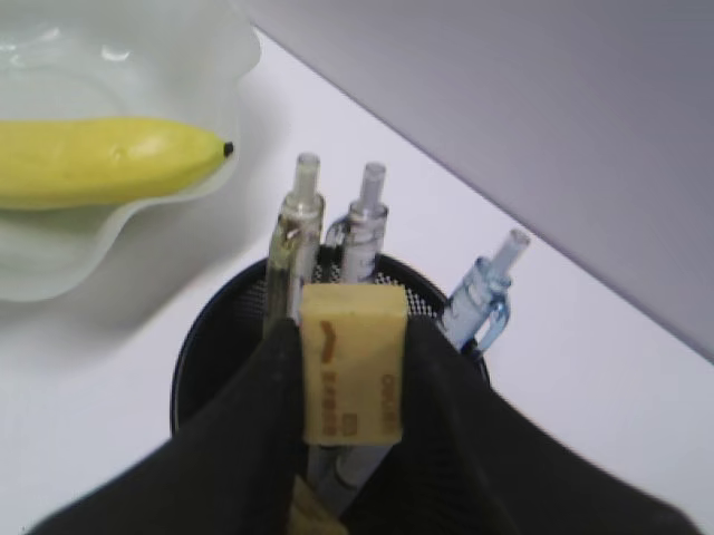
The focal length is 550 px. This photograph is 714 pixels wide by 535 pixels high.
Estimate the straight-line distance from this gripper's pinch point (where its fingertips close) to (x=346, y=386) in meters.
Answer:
0.008

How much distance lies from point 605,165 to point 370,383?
0.603 ft

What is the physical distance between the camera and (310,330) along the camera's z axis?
110 mm

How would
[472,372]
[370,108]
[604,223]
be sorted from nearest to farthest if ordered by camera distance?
[472,372], [604,223], [370,108]

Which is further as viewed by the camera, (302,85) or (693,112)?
(302,85)

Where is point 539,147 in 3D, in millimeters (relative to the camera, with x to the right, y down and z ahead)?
(86, -48, 262)

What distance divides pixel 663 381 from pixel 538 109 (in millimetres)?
144

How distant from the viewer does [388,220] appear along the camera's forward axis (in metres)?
0.28

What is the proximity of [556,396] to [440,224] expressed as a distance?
9.9 cm

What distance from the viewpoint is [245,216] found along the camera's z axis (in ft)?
0.86

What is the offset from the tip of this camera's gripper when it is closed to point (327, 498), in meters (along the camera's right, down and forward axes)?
(-0.007, 0.040, 0.022)

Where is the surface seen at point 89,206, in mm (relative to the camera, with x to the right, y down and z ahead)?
(-115, -17, 235)

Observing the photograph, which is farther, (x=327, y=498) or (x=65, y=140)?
(x=65, y=140)

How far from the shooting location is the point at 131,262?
239 mm

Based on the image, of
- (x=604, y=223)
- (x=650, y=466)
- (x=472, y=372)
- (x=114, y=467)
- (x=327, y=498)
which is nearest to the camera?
(x=472, y=372)

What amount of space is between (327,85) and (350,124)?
3.0 cm

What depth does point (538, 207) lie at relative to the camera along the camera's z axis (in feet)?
0.93

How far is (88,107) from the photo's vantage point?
0.911ft

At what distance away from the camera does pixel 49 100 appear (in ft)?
0.90

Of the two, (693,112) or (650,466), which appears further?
(650,466)

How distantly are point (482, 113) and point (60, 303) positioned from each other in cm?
20.7

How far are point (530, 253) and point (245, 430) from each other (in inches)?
9.29

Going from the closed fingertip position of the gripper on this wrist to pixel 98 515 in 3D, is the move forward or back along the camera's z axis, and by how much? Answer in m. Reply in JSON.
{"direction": "back", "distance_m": 0.064}

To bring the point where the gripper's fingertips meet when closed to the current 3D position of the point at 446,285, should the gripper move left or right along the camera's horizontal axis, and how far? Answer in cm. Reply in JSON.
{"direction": "right", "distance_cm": 4.4}

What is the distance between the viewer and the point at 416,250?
27.5cm

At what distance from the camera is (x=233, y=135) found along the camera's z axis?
219 millimetres

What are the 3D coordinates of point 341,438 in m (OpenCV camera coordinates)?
(-0.004, 0.041, 0.118)
